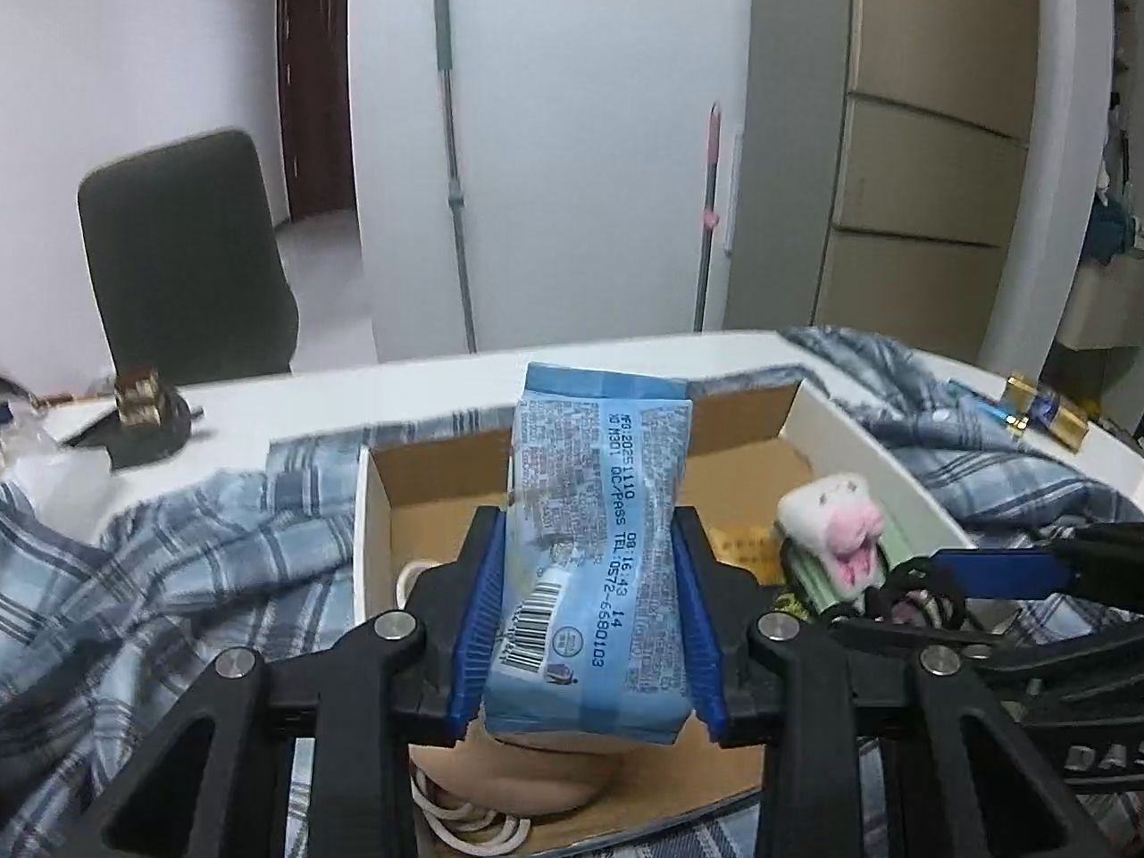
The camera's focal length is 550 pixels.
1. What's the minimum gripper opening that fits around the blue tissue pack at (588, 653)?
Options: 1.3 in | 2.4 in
1.3 in
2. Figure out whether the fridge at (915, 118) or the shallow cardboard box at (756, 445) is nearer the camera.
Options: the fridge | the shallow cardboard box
the shallow cardboard box
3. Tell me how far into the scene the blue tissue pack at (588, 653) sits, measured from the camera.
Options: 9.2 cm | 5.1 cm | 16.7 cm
9.2 cm
